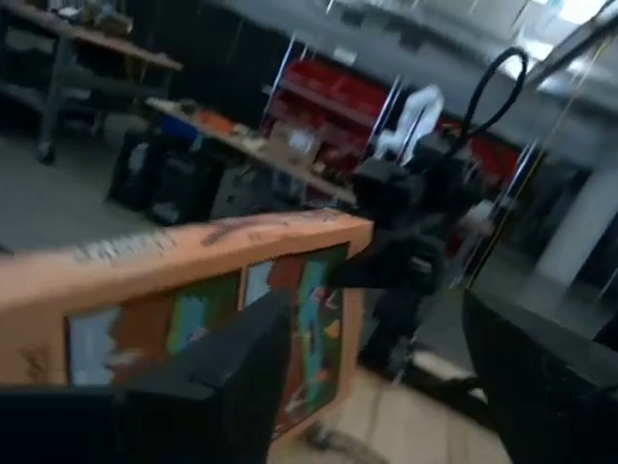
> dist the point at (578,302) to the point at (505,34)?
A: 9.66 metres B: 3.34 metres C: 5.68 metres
B
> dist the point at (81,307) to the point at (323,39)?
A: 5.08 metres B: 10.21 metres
A
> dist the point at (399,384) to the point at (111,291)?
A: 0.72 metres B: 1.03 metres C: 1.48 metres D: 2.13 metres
A
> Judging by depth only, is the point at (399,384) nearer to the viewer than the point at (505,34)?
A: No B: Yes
B
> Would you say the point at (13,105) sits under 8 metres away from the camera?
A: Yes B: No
A
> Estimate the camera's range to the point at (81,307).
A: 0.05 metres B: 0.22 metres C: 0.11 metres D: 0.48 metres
B
